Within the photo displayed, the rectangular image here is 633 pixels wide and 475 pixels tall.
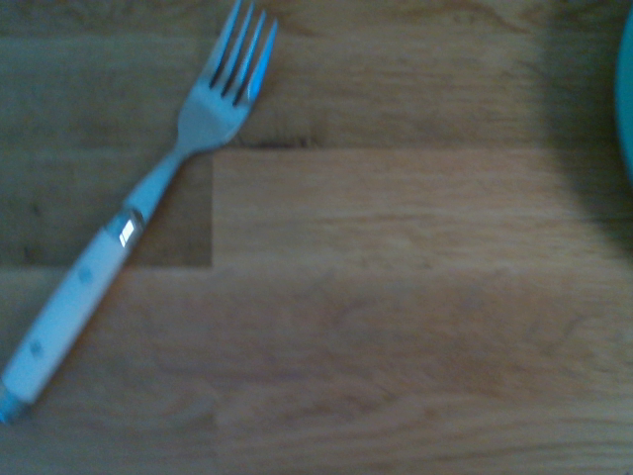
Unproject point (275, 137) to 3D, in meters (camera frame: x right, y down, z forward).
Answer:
(-0.019, -0.043, 0.268)

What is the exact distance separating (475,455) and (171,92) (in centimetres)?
20.5

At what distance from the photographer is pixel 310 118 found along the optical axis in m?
0.268

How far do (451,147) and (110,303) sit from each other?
0.536 ft

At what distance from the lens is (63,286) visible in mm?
247

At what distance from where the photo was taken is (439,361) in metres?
0.251

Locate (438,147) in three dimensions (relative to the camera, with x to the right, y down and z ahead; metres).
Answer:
(0.053, -0.037, 0.263)

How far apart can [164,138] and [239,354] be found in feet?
0.336

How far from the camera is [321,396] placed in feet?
0.827

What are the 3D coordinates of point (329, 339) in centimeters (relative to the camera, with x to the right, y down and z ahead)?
(0.5, 4.6, 25.5)

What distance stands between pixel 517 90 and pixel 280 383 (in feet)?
0.535

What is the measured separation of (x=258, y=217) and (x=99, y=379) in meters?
0.097

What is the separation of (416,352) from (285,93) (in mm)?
128

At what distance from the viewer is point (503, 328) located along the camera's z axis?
9.91 inches

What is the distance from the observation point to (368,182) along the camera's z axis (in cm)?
26.3

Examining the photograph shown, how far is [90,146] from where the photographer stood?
10.75 inches

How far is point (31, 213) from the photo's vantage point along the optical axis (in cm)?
27.0

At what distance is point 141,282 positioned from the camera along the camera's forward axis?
0.863ft
